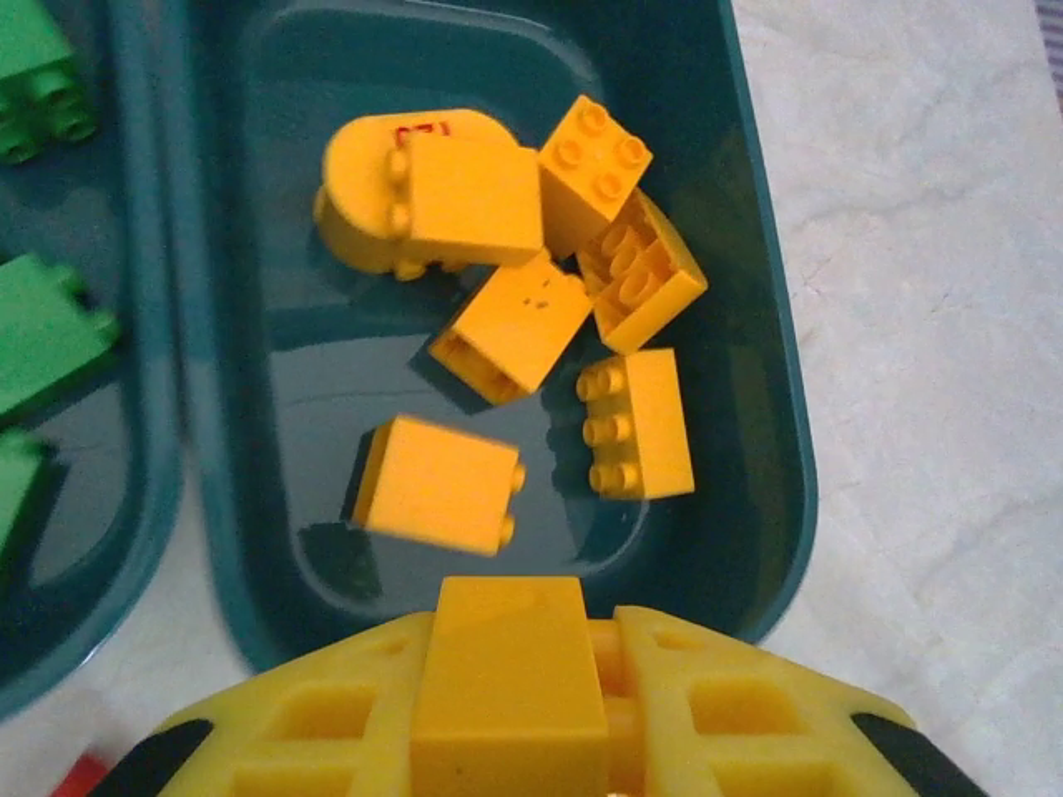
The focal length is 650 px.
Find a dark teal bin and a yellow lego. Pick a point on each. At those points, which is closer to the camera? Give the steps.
Dark teal bin: at (773, 349), depth ≈ 19.8 cm
Yellow lego: at (507, 640), depth ≈ 7.0 cm
Compare the depths: 7.0 < 19.8
Answer: yellow lego
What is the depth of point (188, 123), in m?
0.139
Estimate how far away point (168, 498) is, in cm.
12.8
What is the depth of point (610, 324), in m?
0.204
